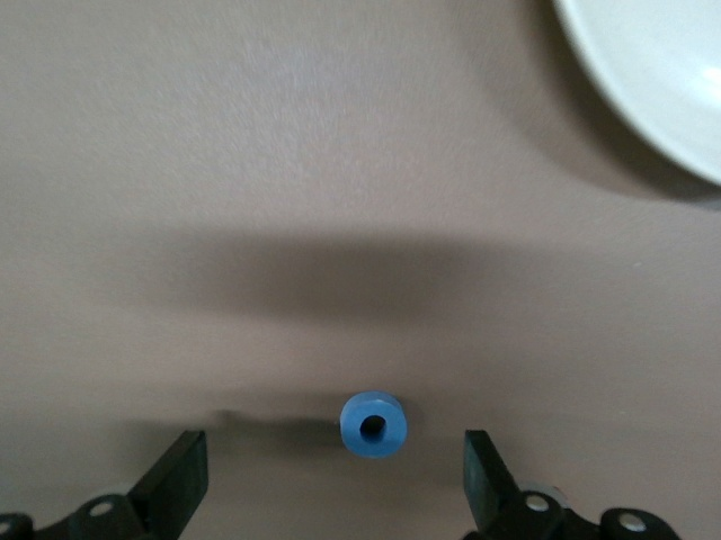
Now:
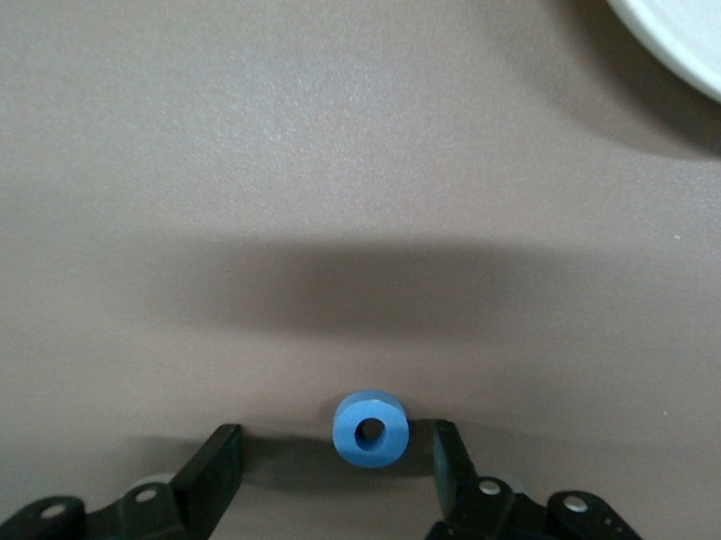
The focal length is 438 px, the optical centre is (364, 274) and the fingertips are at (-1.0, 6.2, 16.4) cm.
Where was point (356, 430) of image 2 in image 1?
[361, 426]
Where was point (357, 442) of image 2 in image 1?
[362, 436]
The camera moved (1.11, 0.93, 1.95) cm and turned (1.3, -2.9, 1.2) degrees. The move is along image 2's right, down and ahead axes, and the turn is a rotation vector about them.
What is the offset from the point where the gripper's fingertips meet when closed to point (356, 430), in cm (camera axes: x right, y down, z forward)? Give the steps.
In image 1: (361, 426)
Lens distortion: small
With the camera's turn undone = (361, 426) rotated by (-1.3, 2.9, -1.2) degrees = (387, 437)
Shift in x = 387 - 356 = 31 px
Pixels from centre = 387 - 364 = 23 px
Depth = (focal length * move right - pixels from centre * move ahead) / shift = (438 * 1.11 - 23 * 1.95) / 31 = (486.18 - 44.85) / 31 = 441.33 / 31 = 14.2 cm
Right of the camera = (x - centre x) * depth / focal length = (356 - 364) * 14.2 / 438 = -0.3 cm
Down from the camera = (y - centre y) * depth / focal length = (430 - 274) * 14.2 / 438 = 5.1 cm
Offset = (right, down, depth) - fingertips = (-0.3, 5.1, 14.2) - (-1.0, 6.2, 16.4) = (0.7, -1.1, -2.2) cm
If I closed now, would that point be between the fingertips? maybe
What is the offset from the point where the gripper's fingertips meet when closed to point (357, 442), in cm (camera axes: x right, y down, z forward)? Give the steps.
In image 1: (362, 436)
Lens distortion: small
With the camera's turn undone = (362, 436) rotated by (-1.3, 2.9, -1.2) degrees = (388, 447)
Shift in x = 388 - 357 = 31 px
Pixels from centre = 388 - 364 = 24 px
Depth = (focal length * move right - pixels from centre * move ahead) / shift = (438 * 1.11 - 24 * 1.95) / 31 = (486.18 - 46.8) / 31 = 439.38 / 31 = 14.2 cm
Right of the camera = (x - centre x) * depth / focal length = (357 - 364) * 14.2 / 438 = -0.2 cm
Down from the camera = (y - centre y) * depth / focal length = (442 - 274) * 14.2 / 438 = 5.4 cm
Offset = (right, down, depth) - fingertips = (-0.2, 5.4, 14.2) - (-1.0, 6.2, 16.4) = (0.8, -0.8, -2.2) cm
If I closed now, would that point be between the fingertips? yes
